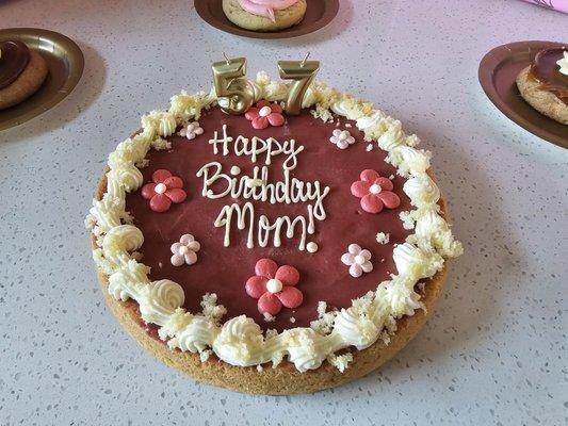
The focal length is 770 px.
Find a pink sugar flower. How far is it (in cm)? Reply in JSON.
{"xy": [274, 287], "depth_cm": 49.7}
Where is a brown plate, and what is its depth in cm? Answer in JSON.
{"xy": [509, 94], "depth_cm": 70.1}
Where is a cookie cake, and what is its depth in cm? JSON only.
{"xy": [272, 239], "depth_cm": 53.1}
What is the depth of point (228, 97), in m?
0.602
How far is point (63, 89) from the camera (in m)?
0.677
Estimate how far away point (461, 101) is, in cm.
70.2
